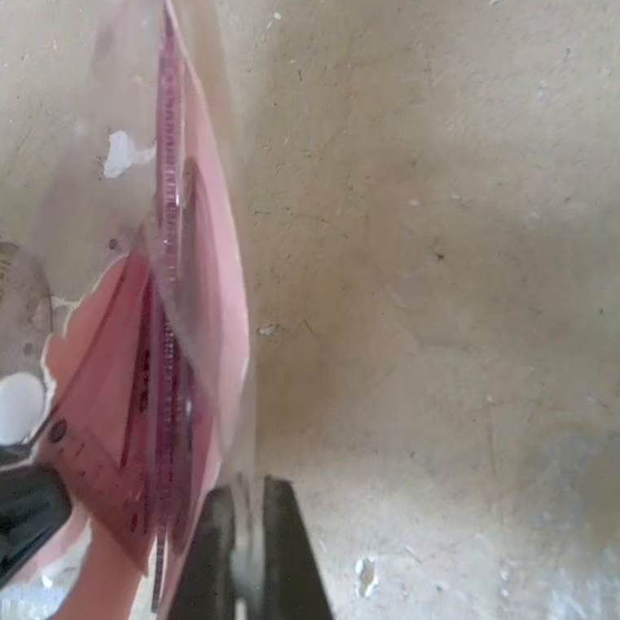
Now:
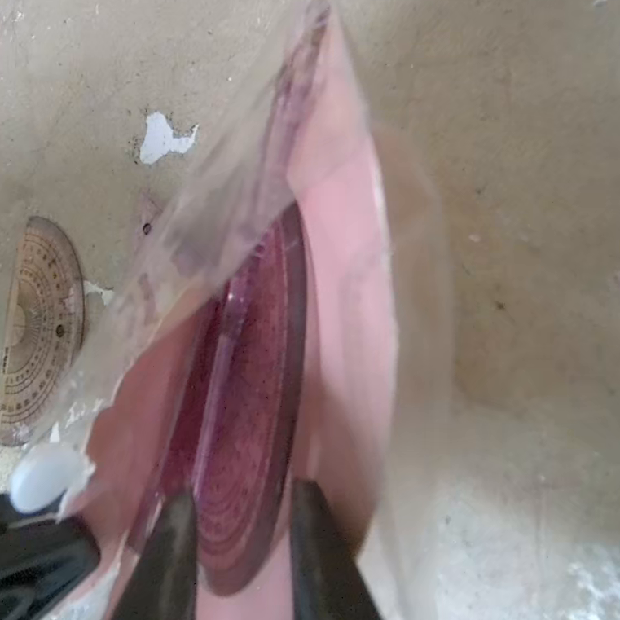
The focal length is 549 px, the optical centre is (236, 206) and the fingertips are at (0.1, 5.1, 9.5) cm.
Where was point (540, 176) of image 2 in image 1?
[463, 144]
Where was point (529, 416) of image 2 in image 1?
[473, 347]
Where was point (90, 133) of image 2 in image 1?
[52, 157]
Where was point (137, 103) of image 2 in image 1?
[99, 124]
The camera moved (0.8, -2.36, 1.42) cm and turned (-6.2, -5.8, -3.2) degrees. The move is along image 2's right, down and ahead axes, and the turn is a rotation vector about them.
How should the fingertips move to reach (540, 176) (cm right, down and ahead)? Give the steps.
In image 1: (463, 144)
Lens distortion: small
Without the rotation = (463, 144) rotated by (6.2, 5.8, 3.2) degrees = (541, 94)
Parallax in y = 94 - 176 = -82 px
Pixels from centre = 94 - 206 = -112 px
Depth = (focal length * move down - pixels from centre * move ahead) / parallax = (549 * (-2.36) - (-112) * 1.42) / (-82) = (-1295.64 - (-159.04)) / (-82) = -1136.6 / (-82) = 13.9 cm
Right of the camera = (x - centre x) * depth / focal length = (540 - 236) * 13.9 / 549 = 7.7 cm
Down from the camera = (y - centre y) * depth / focal length = (176 - 206) * 13.9 / 549 = -0.8 cm
From the fingertips = (right, down, depth) - fingertips = (7.7, -0.8, 13.9) - (0.1, 5.1, 9.5) = (7.6, -5.9, 4.4) cm
Would closing now pinch that exact spot? no
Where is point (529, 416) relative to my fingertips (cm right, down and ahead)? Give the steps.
In image 1: (473, 347)
Lens distortion: small
Without the rotation = (473, 347) rotated by (6.2, 5.8, 3.2) degrees = (529, 305)
Parallax in y = 305 - 416 = -111 px
Pixels from centre = 305 - 206 = 99 px
Depth = (focal length * move down - pixels from centre * move ahead) / parallax = (549 * (-2.36) - 99 * 1.42) / (-111) = (-1295.64 - 140.58) / (-111) = -1436.22 / (-111) = 12.9 cm
Right of the camera ~ 6.8 cm
Down from the camera ~ 4.7 cm
From the fingertips = (right, down, depth) - fingertips = (6.8, 4.7, 12.9) - (0.1, 5.1, 9.5) = (6.7, -0.4, 3.4) cm
Would closing now pinch that exact spot? no
